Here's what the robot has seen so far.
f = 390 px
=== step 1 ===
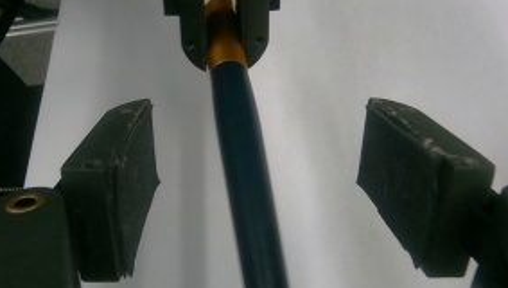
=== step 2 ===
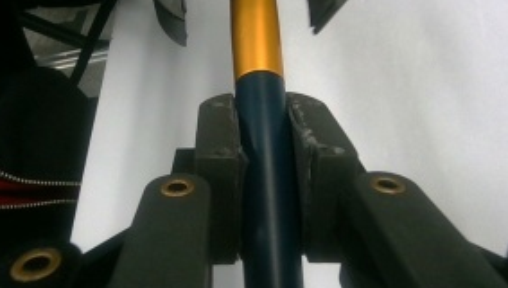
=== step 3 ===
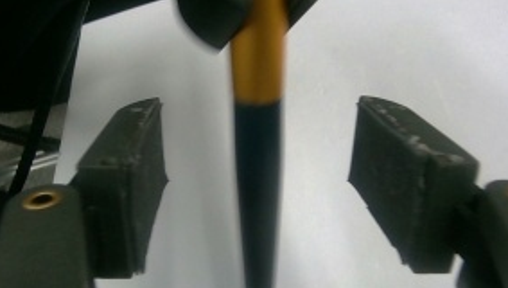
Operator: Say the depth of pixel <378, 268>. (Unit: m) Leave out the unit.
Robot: 0.185
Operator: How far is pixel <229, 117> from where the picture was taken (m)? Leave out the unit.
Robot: 0.277
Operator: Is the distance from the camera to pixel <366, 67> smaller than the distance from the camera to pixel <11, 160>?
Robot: yep
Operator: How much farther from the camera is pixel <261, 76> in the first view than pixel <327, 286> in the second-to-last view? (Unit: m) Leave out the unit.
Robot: 0.065
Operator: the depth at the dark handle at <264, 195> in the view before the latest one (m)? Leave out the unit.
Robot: 0.086
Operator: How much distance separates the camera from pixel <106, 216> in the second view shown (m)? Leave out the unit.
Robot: 0.222
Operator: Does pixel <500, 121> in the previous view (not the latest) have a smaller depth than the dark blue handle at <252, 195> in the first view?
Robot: nope
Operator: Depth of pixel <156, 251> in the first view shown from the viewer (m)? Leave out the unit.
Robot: 0.194
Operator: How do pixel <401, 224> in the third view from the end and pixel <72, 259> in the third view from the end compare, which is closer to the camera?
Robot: pixel <72, 259> in the third view from the end
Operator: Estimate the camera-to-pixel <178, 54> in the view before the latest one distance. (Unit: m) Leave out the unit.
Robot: 0.290
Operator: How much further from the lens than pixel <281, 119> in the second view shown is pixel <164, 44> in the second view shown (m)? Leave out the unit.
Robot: 0.208
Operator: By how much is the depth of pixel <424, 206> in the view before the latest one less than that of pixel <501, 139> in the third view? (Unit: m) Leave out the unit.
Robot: 0.155
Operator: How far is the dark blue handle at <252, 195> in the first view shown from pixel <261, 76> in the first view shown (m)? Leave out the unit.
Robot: 0.171
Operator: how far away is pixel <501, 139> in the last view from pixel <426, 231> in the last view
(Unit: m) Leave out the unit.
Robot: 0.178
